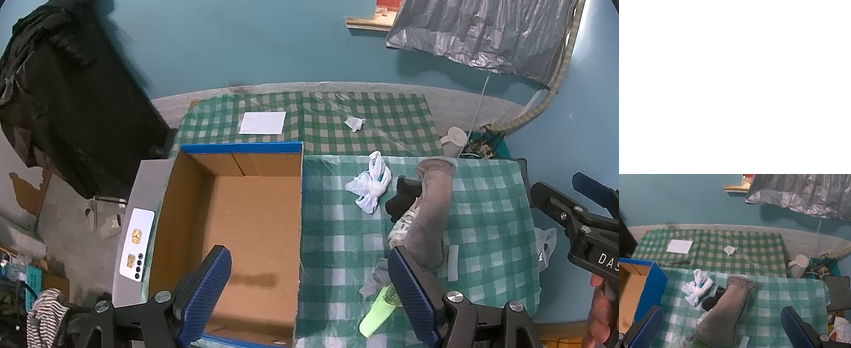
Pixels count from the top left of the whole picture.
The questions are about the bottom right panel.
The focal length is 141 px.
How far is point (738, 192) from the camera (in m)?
0.76
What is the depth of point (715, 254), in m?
0.93
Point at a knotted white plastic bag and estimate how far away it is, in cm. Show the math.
Location: (697, 290)
Endpoints: (686, 300), (706, 273)
Size in pixels = √((706 − 686)² + (300 − 273)²) = 34 px
Physical size ≈ 10.2 cm
Distance = focal length × physical size ÷ size in pixels = 141 × 10.2 ÷ 34 = 42.3 cm
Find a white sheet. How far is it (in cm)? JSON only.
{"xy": [680, 246], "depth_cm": 100.4}
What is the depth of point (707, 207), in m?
0.89
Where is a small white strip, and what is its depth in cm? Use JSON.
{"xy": [743, 347], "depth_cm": 33.6}
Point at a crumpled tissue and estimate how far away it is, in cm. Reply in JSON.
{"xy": [730, 250], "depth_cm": 92.9}
